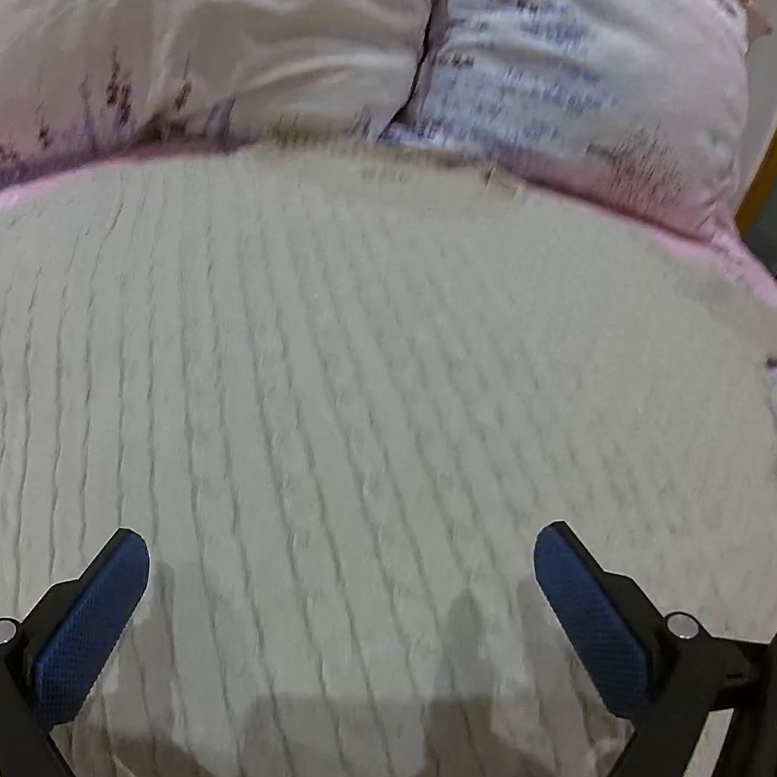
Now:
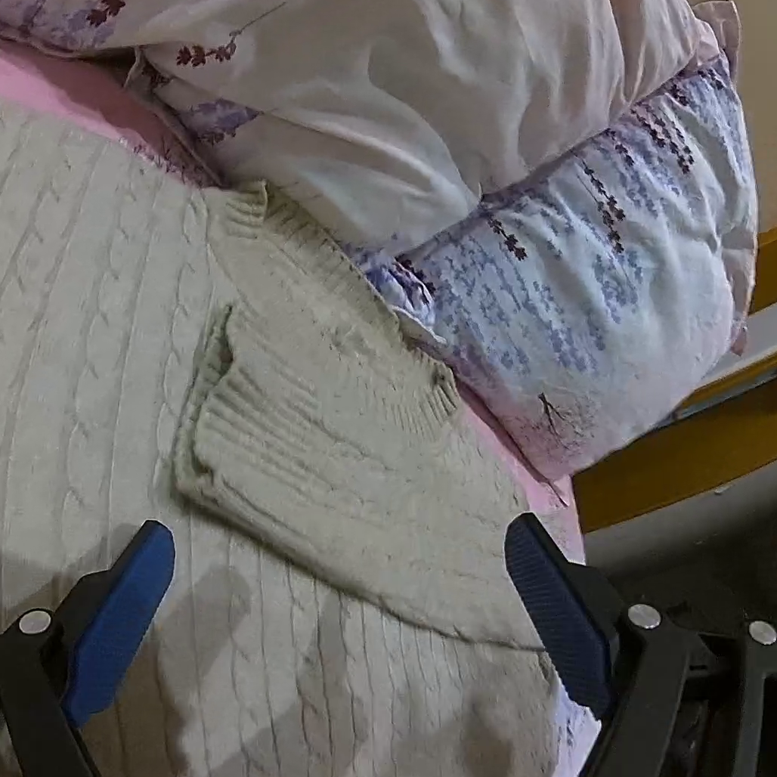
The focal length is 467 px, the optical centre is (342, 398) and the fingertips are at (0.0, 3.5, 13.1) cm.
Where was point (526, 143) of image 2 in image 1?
[388, 3]
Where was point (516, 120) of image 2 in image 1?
out of view
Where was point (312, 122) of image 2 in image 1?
[258, 83]
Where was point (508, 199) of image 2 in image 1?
[440, 40]
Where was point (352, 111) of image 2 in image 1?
[271, 64]
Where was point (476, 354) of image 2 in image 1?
[505, 146]
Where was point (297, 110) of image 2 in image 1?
[245, 84]
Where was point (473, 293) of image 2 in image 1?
[461, 107]
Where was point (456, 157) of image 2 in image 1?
[367, 41]
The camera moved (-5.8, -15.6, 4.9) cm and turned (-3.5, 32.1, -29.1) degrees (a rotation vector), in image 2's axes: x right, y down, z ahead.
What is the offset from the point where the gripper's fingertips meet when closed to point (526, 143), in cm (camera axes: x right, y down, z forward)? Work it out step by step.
Same point in image 1: (388, 3)
Lens distortion: too large to triangulate
Estimated depth ≈ 21.1 cm
Right of the camera ≈ 9.9 cm
Down from the camera ≈ -13.8 cm
Offset = (right, down, depth) − fingertips = (9.9, -13.8, 21.1) − (0.0, 3.5, 13.1) = (9.9, -17.3, 8.0) cm
Between the fingers? no
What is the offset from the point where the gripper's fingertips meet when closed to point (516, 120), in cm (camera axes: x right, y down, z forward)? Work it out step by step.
Same point in image 1: out of view, so can't triangulate
Estimated depth ≈ 18.8 cm
Right of the camera ≈ 8.5 cm
Down from the camera ≈ -13.6 cm
Offset = (right, down, depth) − fingertips = (8.5, -13.6, 18.8) − (0.0, 3.5, 13.1) = (8.5, -17.1, 5.7) cm
Between the fingers? no
